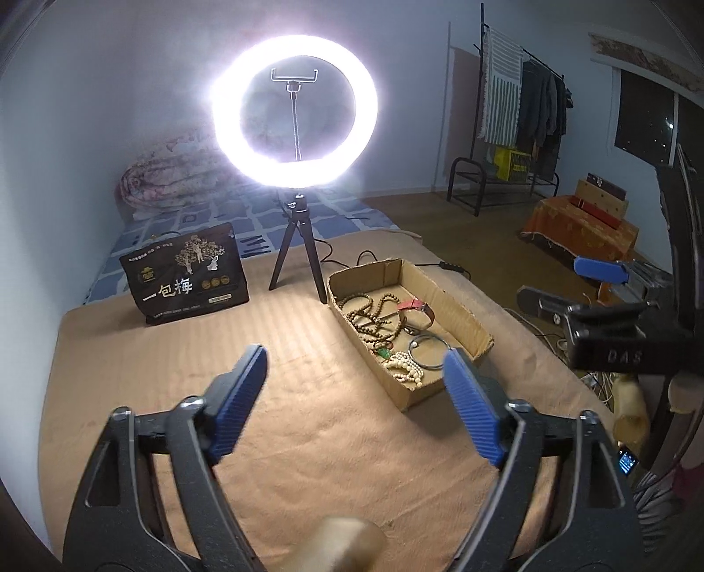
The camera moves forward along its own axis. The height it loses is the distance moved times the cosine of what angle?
53°
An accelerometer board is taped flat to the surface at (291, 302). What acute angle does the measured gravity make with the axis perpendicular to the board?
0°
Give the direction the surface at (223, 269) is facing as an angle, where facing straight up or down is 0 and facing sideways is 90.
72°
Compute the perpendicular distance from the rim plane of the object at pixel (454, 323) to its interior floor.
0.058 metres
